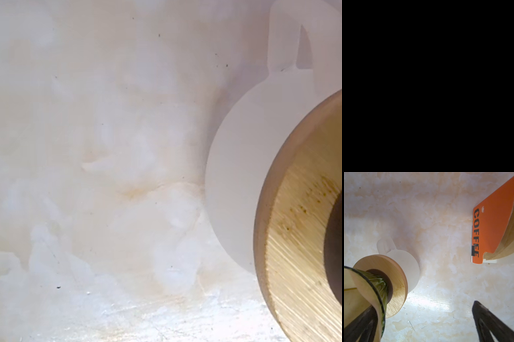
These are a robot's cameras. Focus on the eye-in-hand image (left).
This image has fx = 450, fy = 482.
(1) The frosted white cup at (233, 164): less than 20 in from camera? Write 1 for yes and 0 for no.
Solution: 1
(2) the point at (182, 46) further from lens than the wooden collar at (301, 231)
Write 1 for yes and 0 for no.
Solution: 1
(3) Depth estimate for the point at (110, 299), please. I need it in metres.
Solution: approx. 0.231 m
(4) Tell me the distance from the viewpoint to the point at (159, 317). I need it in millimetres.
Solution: approx. 237 mm
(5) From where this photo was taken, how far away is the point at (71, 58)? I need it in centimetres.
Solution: approx. 20.7 cm
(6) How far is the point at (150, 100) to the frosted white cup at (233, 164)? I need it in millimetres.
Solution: approx. 51 mm
